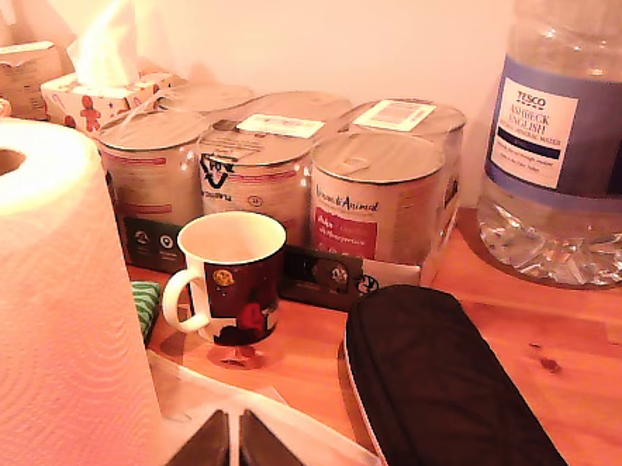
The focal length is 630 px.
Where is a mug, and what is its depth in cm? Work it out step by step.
Pixel: (231, 275)
Edge pixels: (216, 343), (230, 211)
Size in pixels = √((230 − 216)² + (343 − 211)²) = 133 px
True size ≈ 10.7 cm
Distance = focal length × true size ÷ size in pixels = 630 × 10.7 ÷ 133 = 50.7 cm
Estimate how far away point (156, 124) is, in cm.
58.6
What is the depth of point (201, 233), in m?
0.507
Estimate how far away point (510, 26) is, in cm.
52.5
